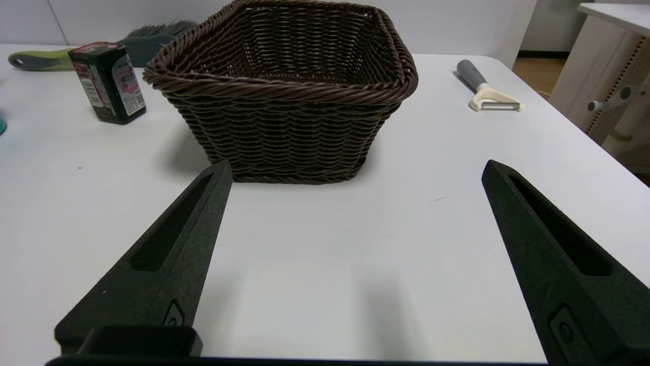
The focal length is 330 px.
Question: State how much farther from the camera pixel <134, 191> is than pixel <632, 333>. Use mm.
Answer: Along the optical axis, pixel <134, 191> is offset behind pixel <632, 333> by 230 mm.

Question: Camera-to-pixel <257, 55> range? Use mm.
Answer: Pixel <257, 55> is at a depth of 470 mm.

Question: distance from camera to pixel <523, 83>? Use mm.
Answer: The depth of pixel <523, 83> is 520 mm.

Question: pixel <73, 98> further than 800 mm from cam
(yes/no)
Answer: No.

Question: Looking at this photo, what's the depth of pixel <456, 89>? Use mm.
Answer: From the viewpoint of this photo, pixel <456, 89> is 494 mm away.

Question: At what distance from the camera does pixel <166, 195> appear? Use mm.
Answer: The distance between the lens and pixel <166, 195> is 291 mm.

